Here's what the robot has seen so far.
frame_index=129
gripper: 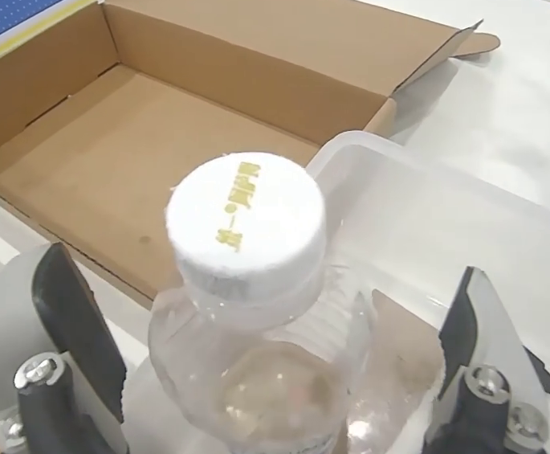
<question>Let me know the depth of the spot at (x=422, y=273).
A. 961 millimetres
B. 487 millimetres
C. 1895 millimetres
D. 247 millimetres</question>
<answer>D</answer>
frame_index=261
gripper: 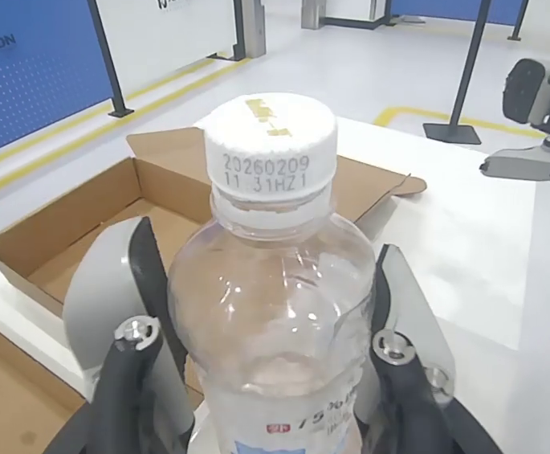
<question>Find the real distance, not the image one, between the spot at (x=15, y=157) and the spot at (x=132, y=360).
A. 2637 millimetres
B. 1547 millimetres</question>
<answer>A</answer>
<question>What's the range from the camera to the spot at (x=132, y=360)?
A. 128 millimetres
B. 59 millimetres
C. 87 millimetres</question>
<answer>C</answer>
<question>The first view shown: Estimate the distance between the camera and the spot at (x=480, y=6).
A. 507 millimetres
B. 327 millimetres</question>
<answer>A</answer>
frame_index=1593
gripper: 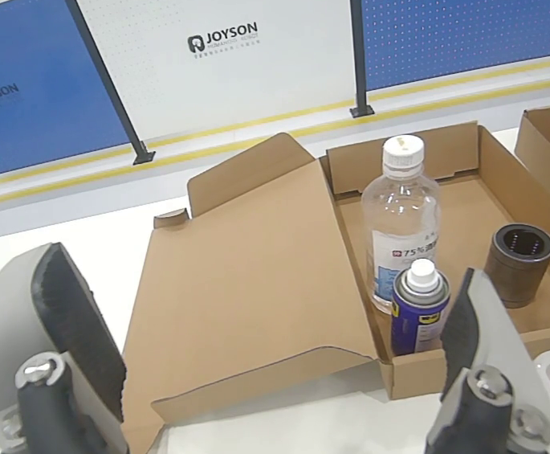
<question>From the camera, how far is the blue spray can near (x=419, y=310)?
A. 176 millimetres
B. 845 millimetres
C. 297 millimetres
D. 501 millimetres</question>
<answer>C</answer>
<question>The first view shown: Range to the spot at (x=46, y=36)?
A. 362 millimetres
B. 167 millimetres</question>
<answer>A</answer>
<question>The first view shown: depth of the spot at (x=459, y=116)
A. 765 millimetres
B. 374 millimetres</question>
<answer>B</answer>
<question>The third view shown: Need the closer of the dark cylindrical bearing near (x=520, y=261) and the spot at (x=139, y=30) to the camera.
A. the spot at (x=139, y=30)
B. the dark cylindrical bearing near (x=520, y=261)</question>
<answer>B</answer>
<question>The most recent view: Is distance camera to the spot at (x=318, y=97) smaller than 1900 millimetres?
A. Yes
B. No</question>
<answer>B</answer>
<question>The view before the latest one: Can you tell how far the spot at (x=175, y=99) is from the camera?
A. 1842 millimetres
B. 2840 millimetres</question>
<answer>B</answer>
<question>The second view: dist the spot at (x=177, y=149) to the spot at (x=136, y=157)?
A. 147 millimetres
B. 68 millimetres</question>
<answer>B</answer>
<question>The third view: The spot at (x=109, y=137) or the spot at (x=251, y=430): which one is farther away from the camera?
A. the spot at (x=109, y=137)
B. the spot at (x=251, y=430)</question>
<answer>A</answer>
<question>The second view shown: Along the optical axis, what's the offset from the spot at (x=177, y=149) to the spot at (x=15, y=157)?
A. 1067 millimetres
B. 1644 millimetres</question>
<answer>B</answer>
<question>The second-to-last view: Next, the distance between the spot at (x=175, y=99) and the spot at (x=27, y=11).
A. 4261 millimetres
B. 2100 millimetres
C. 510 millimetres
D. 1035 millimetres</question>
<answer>D</answer>
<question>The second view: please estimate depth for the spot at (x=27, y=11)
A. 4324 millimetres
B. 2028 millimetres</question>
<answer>B</answer>
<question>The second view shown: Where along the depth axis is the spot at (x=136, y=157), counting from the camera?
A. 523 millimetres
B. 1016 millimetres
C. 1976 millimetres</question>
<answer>A</answer>
